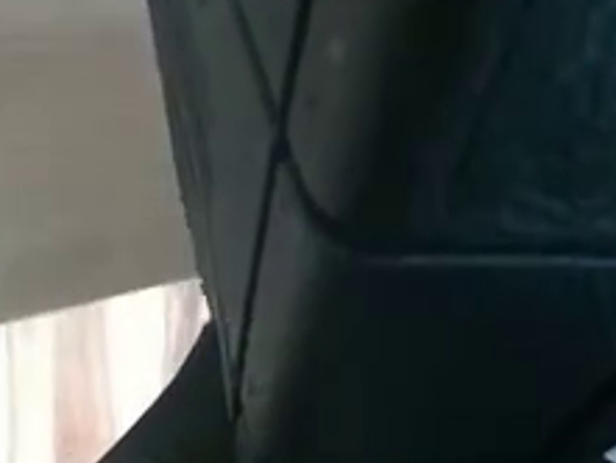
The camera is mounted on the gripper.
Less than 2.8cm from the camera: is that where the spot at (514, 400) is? No.
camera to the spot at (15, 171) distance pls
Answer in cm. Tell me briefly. Roughly 13.4cm.
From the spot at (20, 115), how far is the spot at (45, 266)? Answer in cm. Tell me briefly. My estimate is 2.5cm.
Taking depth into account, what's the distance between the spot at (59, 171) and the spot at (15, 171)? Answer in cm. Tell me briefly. Approximately 0.8cm.
